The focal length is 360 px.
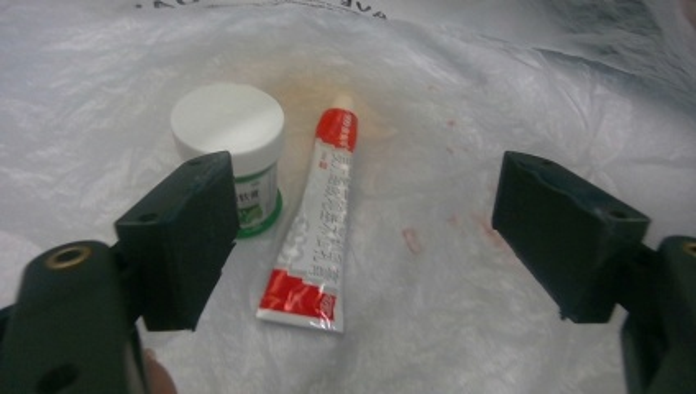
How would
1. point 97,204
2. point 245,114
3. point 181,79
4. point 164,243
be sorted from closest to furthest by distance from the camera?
1. point 164,243
2. point 245,114
3. point 97,204
4. point 181,79

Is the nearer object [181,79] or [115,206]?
[115,206]

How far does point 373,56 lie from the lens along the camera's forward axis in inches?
10.52

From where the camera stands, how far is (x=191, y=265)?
7.7cm

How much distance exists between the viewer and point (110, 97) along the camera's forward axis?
0.192 m

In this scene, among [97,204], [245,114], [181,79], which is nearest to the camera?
[245,114]

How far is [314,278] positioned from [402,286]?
40 mm

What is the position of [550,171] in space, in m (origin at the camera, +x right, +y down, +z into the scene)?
(0.052, -0.007, 0.091)

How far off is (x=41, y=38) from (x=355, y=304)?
232mm

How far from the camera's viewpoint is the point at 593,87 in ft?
0.727

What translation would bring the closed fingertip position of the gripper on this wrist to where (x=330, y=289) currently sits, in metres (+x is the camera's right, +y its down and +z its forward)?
(-0.012, 0.042, 0.037)

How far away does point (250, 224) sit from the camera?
15.3 cm

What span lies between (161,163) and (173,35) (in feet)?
0.372

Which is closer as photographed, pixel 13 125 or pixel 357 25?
pixel 13 125

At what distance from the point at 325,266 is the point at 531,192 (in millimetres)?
87

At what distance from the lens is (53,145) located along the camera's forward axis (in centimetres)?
16.8

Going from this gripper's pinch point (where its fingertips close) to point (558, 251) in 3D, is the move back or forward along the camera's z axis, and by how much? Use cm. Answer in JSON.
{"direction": "back", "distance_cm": 2.6}

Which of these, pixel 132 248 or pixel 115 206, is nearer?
pixel 132 248

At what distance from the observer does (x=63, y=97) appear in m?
0.186

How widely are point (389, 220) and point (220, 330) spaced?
3.53 inches

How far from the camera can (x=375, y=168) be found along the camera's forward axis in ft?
0.644

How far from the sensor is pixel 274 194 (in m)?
0.157

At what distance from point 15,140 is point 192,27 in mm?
129

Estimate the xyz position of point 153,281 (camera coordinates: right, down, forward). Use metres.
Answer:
(-0.039, 0.017, 0.071)

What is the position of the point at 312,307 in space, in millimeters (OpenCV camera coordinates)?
(-14, 43, 139)

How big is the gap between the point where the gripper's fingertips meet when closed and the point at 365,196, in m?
0.076

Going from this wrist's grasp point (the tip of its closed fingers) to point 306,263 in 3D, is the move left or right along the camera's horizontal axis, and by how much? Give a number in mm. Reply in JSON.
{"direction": "left", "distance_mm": 22}
